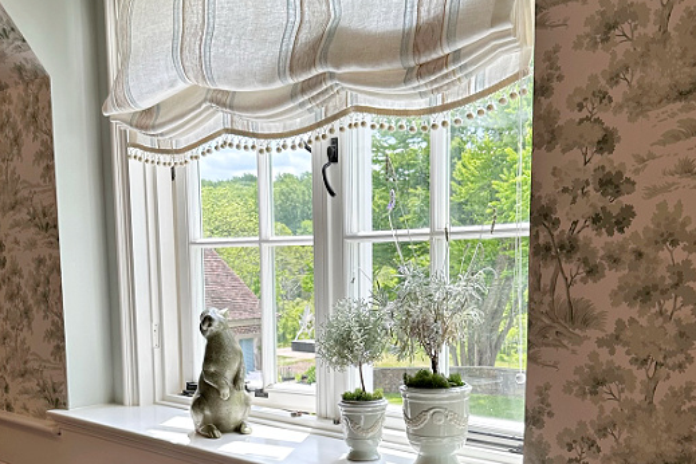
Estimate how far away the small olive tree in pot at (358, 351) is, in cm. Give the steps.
Opposite edges: (352, 297), (352, 461)
Actual size ≈ 38.6 cm
Size in pixels = 461 - 297 = 164 px
Focal length ≈ 880 px
Distance from the camera = focal length × actual size / size in pixels = 880 × 38.6 / 164 = 207.1 cm
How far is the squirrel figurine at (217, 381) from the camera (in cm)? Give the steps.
Opposite edges: (218, 309), (217, 439)
Actual size ≈ 35.6 cm
Size in pixels = √((218 - 217)² + (439 - 309)²) = 130 px
Distance from the camera = focal length × actual size / size in pixels = 880 × 35.6 / 130 = 241.0 cm
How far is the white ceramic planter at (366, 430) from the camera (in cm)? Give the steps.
Opposite edges: (363, 400), (363, 462)
Actual size ≈ 14.7 cm
Size in pixels = 462 - 400 = 62 px
Distance from the camera = focal length × actual size / size in pixels = 880 × 14.7 / 62 = 208.6 cm
